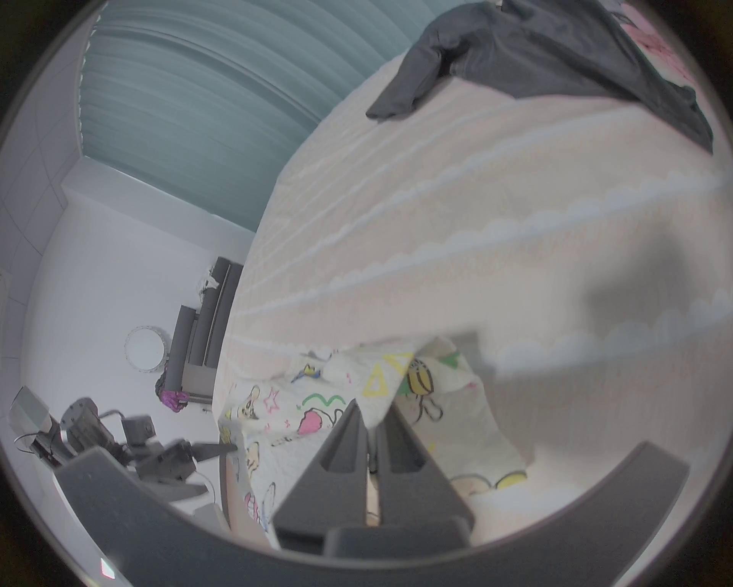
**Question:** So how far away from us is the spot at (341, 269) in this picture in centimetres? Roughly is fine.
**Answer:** 23 cm

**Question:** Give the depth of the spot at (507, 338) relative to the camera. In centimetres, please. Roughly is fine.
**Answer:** 9 cm

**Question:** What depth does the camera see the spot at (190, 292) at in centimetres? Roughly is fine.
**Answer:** 174 cm

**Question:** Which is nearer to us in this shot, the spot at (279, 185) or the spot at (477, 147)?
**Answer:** the spot at (477, 147)

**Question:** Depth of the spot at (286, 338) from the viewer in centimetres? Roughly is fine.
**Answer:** 28 cm

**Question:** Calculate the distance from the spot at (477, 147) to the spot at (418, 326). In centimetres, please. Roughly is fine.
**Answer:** 17 cm

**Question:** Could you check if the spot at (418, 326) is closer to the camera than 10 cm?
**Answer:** no

